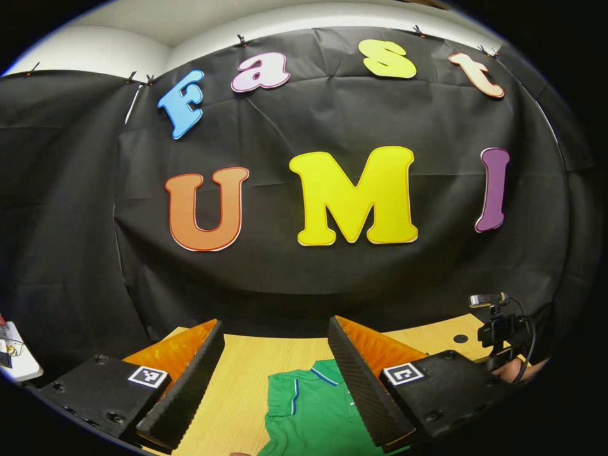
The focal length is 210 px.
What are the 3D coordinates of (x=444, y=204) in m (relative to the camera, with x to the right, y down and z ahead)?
(0.382, -0.073, 0.447)

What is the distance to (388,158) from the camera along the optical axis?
463mm

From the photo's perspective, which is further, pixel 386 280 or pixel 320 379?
pixel 386 280

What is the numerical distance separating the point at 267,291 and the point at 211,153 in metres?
0.51

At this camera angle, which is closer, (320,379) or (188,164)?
(320,379)

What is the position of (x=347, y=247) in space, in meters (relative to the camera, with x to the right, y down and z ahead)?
(0.113, 0.056, 0.513)

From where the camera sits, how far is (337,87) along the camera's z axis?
17.87 inches

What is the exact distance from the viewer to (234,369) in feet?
1.21

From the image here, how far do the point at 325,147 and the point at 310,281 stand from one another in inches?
16.04

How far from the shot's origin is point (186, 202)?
553 mm

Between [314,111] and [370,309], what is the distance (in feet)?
2.18

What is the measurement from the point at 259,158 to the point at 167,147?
36.0 cm

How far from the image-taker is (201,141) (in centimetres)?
54.4

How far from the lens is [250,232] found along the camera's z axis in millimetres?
541

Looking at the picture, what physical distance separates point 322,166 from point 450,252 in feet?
1.50

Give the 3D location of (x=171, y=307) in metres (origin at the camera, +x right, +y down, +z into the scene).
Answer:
(-0.483, 0.338, 0.580)

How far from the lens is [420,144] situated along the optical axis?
43.6 cm

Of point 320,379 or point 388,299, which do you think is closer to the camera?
point 320,379

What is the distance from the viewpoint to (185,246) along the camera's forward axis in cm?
55.6

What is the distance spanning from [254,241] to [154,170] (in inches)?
18.63

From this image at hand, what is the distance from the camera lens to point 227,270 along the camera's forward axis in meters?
0.55
